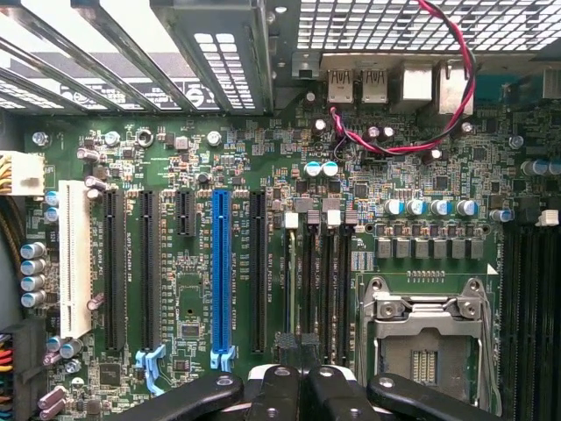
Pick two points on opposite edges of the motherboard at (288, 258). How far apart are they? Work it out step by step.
True span ≈ 26.4 cm
Edges: (44, 263), (502, 254)
Apparent span = sqrt((502 - 44)^2 + (263 - 254)^2) = 458 px
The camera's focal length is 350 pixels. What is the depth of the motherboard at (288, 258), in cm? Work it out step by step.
Distance from the camera = focal length * true span / apparent span = 350 * 26.4 / 458 = 20.2 cm
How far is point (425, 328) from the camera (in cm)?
19.4
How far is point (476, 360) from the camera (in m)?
0.196
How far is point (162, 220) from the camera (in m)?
0.197
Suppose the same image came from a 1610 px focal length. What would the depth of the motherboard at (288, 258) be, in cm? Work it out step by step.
Distance from the camera = focal length * true span / apparent span = 1610 * 26.4 / 458 = 92.8 cm
